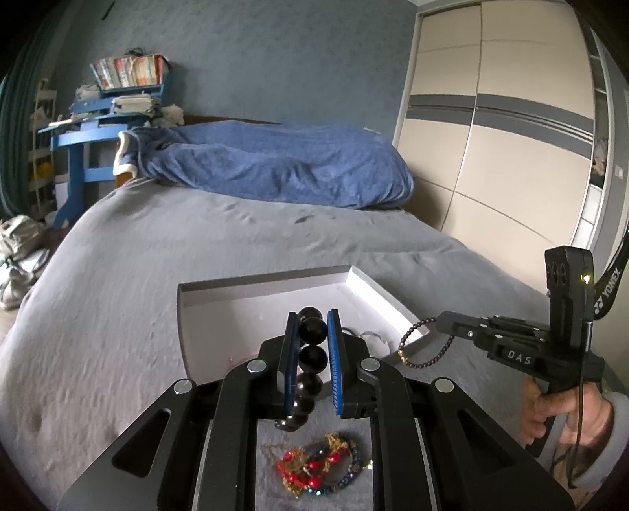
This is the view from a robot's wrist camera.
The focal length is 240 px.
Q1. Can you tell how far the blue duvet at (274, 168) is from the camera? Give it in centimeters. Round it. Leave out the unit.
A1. 96

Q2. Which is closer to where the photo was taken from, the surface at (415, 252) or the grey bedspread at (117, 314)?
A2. grey bedspread at (117, 314)

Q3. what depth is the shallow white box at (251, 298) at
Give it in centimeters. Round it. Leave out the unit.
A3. 34

